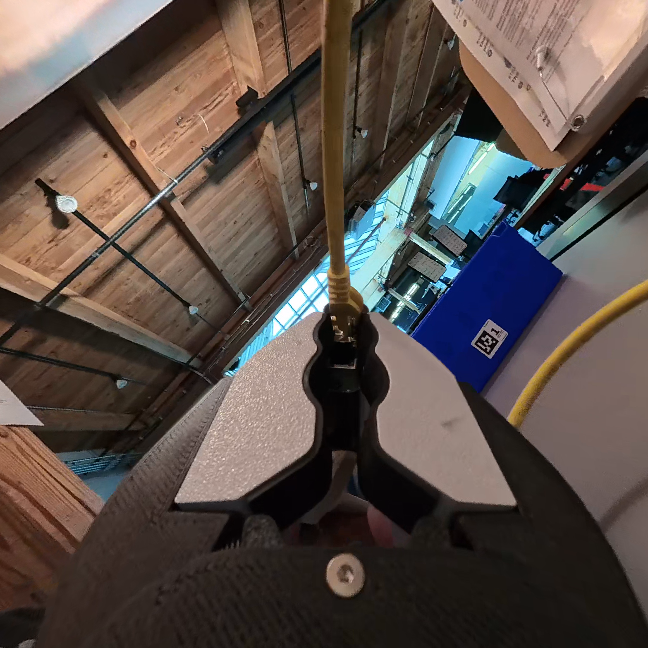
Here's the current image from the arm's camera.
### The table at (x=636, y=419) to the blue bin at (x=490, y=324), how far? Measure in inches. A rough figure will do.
10

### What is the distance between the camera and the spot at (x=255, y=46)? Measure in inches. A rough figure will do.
112

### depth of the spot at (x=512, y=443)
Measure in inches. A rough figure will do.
3

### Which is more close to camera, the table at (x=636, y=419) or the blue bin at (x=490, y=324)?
table

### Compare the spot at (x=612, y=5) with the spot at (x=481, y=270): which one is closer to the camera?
spot at (x=612, y=5)

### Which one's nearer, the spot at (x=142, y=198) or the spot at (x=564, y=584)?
spot at (x=564, y=584)

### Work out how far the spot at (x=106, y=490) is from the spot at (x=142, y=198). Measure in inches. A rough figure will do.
135

